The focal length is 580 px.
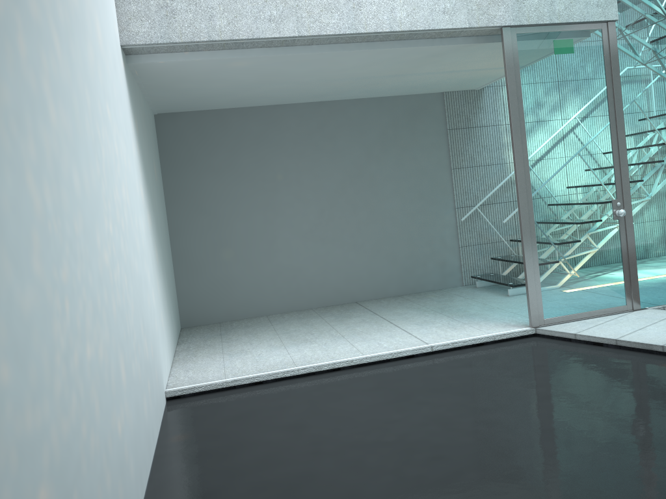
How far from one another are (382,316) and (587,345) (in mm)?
1744

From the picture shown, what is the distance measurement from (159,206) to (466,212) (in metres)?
3.05

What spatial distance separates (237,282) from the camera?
548 cm

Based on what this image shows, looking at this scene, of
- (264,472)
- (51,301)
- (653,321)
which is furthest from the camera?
(653,321)

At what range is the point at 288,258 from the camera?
18.3ft

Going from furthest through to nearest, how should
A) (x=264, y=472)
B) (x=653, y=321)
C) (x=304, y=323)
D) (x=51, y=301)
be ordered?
(x=304, y=323)
(x=653, y=321)
(x=264, y=472)
(x=51, y=301)

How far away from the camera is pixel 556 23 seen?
3.92 m

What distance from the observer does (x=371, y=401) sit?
9.95 feet

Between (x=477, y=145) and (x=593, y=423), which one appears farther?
(x=477, y=145)

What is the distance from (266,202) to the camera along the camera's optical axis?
5.52 m

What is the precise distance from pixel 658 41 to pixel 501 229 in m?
2.41

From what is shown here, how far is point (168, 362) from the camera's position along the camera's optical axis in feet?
12.7

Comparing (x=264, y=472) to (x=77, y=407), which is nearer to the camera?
(x=77, y=407)

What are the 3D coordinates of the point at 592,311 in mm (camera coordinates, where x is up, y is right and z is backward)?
(-576, 1817, -4042)

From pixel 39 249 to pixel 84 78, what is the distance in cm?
103

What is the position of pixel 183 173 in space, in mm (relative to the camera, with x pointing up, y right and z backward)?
(518, -1393, -5357)

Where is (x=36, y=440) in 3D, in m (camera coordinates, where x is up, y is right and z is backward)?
(-0.41, -0.58, -1.13)

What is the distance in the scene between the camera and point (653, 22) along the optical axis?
161 inches

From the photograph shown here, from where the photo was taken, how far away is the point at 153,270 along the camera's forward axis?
3601 millimetres

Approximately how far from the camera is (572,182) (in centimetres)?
399

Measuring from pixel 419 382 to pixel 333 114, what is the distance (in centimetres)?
315

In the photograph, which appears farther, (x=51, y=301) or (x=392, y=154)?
(x=392, y=154)

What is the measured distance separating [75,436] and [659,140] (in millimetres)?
4191
